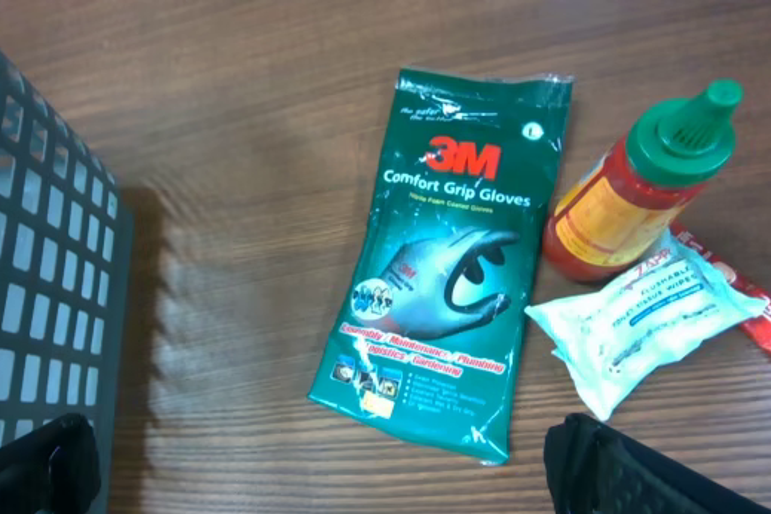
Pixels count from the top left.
(1) If the goal is clearance from the bottle, is the correct sideways move for the gripper right or left?
Solution: left
(2) Hey, the place where the green ribbed lid at (679, 143) is: how would the bottle at (614, 214) have to move to get there, in the camera's left/right, up/down and forward/back?
Solution: right by 0.0 in, up by 1.0 in and back by 1.9 in
(3) Looking at the image, are the gripper's fingertips to the left or to the right of the white packet?
Solution: left
